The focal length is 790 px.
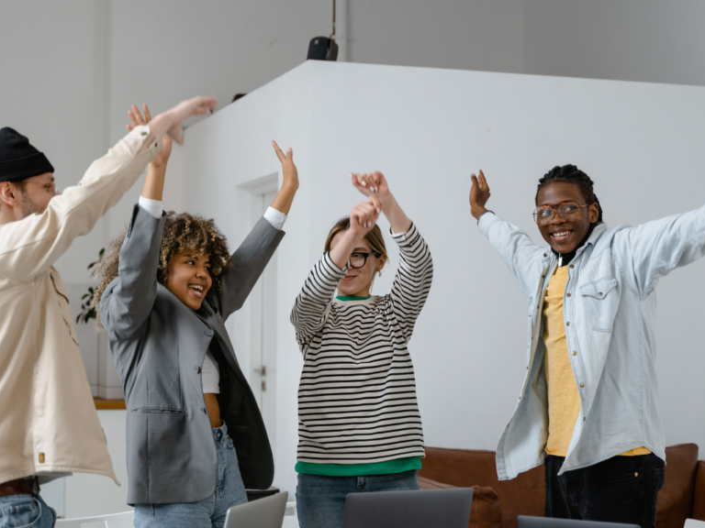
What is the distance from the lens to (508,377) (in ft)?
11.7

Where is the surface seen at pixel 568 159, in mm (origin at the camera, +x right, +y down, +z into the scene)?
(991, -478, 3683)

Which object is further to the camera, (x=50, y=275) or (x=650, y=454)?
(x=650, y=454)

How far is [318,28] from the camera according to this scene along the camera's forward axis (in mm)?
5456

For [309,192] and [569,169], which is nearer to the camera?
[569,169]

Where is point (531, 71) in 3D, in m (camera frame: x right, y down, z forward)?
(1.30, -1.40, 5.80)

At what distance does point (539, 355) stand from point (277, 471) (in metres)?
1.78

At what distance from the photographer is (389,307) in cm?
230

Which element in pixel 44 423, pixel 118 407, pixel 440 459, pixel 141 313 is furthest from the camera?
pixel 118 407

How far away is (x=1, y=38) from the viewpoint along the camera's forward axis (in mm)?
4801

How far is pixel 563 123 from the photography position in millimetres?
3678

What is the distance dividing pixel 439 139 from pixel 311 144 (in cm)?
58

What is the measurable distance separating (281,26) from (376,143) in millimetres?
2259

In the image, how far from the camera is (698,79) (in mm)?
4239

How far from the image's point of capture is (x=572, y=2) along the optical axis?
213 inches

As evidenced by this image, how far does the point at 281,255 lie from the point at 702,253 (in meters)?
2.08

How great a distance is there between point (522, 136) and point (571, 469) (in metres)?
1.93

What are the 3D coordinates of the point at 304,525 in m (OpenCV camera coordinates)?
(-0.13, 0.71, 2.14)

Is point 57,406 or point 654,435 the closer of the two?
point 57,406

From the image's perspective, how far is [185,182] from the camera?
4796mm

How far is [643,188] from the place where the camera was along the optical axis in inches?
148

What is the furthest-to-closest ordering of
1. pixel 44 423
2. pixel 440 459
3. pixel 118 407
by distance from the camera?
pixel 118 407, pixel 440 459, pixel 44 423

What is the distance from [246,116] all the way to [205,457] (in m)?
2.56
